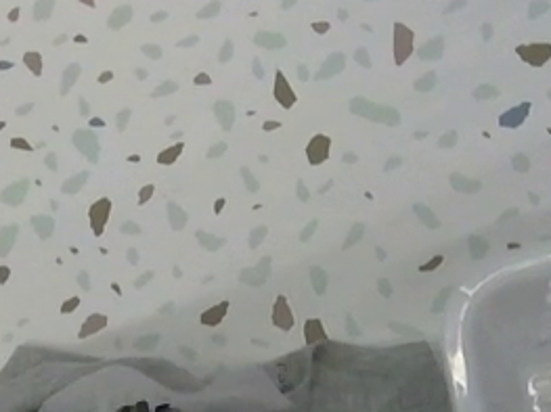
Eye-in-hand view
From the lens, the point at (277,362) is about 47 cm away.
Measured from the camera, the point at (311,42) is 53 cm away.
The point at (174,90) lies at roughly 54 cm from the camera.
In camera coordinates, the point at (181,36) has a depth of 55 cm.
